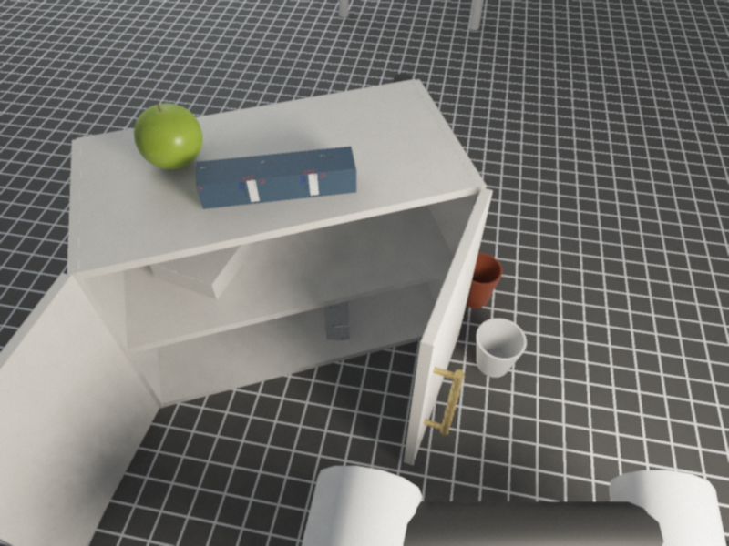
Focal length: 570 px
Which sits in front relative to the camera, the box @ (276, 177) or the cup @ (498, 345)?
The box is nearer the lens.

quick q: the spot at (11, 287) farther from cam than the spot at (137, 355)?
Yep

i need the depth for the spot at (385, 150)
Around 76.0 cm.

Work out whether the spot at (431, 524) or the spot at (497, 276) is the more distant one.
The spot at (497, 276) is deeper.

